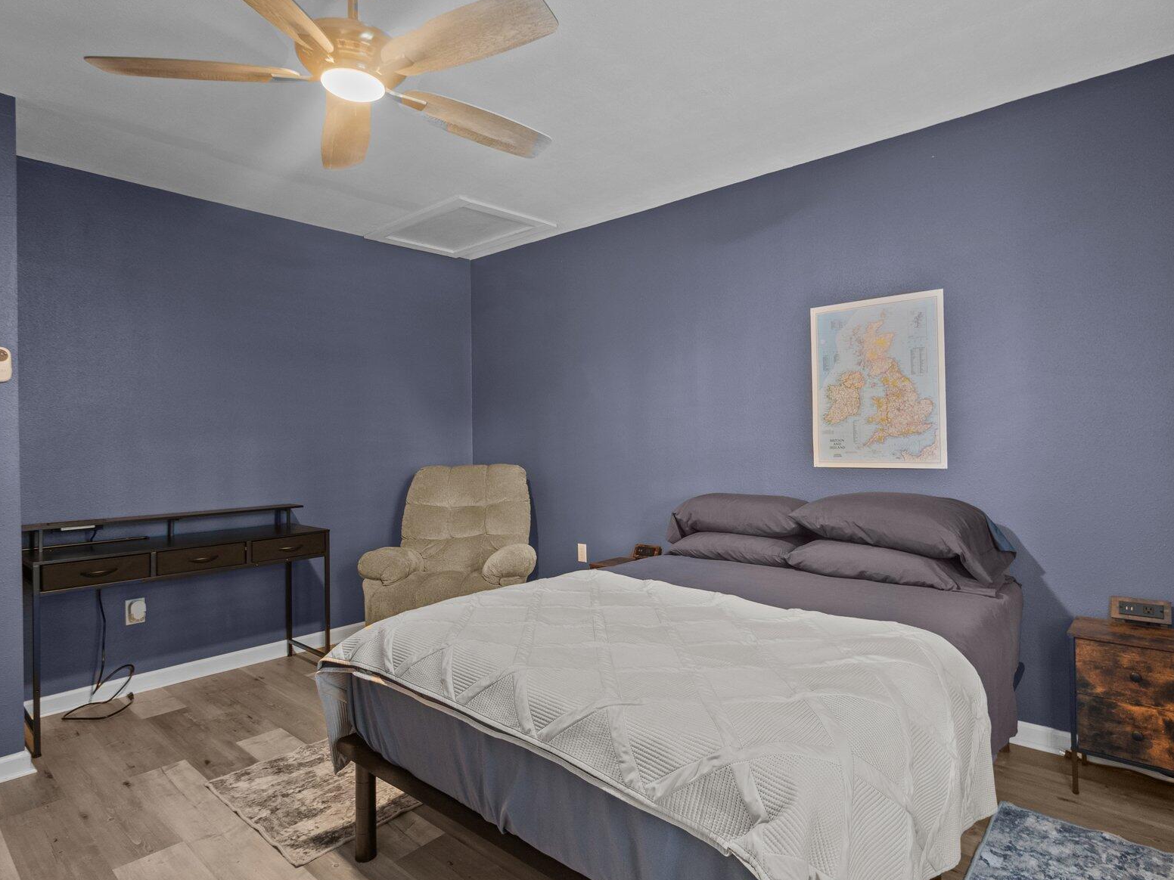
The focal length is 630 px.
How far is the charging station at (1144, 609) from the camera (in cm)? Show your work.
Edge pixels: (1109, 607), (1173, 614)
Real size ≈ 22.1 cm
Size in the image = √((1173 − 1109)² + (614 − 607)²) = 64 px
Depth = focal length × real size ÷ size in the image = 630 × 22.1 ÷ 64 = 217.5 cm
